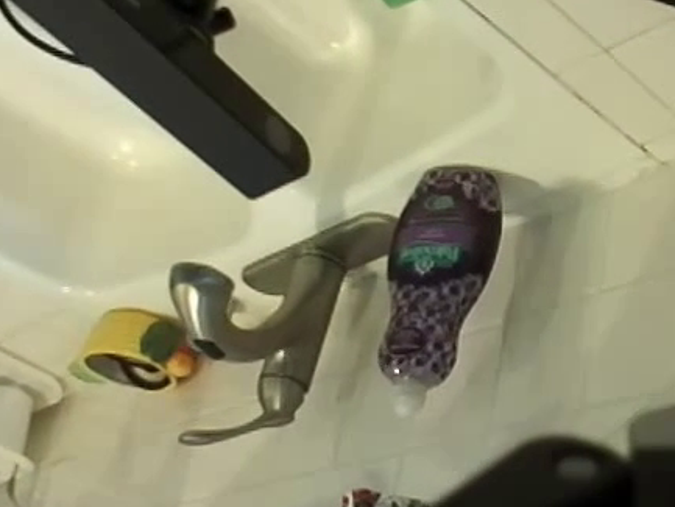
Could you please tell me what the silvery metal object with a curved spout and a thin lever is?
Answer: A faucet
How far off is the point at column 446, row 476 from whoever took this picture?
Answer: The point at column 446, row 476 sits about 1040 millimeters away.
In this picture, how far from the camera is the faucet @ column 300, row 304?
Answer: It's 1247 millimeters away.
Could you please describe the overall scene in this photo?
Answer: The photo shows a white sink seen upside down, with a metallic faucet and a bottle standing beside it against a pale tiled wall. A small yellow container with a fruit decoration sits on the other side of the faucet. Dark parts, probably belonging to the gripper, reach into the view from the edges.
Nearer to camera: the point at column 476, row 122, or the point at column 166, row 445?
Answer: Looks like the point at column 476, row 122.
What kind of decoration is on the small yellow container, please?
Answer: Fruit and green leaves
